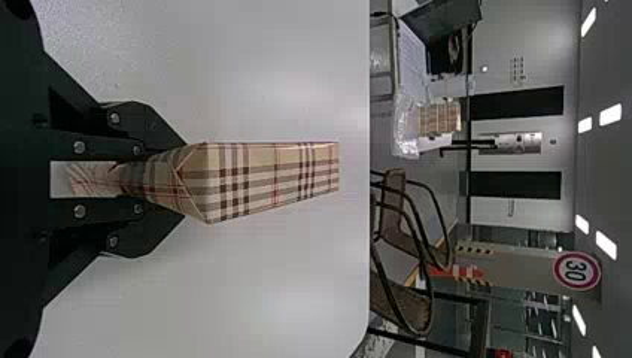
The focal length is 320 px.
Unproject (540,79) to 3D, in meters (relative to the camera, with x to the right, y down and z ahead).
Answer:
(6.079, -2.711, 8.897)

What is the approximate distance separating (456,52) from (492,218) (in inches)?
376.77

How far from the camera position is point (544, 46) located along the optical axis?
28.877ft

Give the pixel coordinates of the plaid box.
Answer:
(261,179)

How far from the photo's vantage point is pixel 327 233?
428 millimetres

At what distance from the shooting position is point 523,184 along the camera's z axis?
924.9 centimetres

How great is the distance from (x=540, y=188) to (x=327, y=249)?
1057.9cm

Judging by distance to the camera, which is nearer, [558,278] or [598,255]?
[558,278]

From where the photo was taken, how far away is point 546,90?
8.846m

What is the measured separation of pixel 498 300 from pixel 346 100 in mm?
11240

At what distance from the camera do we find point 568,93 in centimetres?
857.9

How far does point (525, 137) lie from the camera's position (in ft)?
30.090

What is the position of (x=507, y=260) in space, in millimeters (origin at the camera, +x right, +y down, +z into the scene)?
(4056, 1803, 6994)

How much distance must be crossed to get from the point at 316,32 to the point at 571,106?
1070.1cm

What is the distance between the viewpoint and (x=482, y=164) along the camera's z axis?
9.825 metres

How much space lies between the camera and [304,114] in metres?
0.376

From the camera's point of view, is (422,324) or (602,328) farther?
(602,328)

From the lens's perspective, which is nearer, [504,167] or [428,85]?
[428,85]
